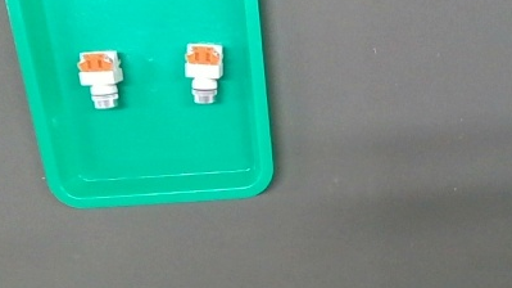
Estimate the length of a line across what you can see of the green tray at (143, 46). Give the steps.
True span ≈ 26.0 cm
Opposite edges: (20, 58), (260, 36)
Span in pixels = √((260 − 20)² + (58 − 36)²) = 241 px
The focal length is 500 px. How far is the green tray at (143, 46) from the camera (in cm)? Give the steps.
Distance = focal length × true span ÷ span in pixels = 500 × 26.0 ÷ 241 = 53.9 cm
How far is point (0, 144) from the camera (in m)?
0.587
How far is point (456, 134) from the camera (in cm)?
59.3
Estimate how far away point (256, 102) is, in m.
0.548
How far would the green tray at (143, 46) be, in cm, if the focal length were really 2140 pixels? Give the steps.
Distance = focal length × true span ÷ span in pixels = 2140 × 26.0 ÷ 241 = 230.9 cm
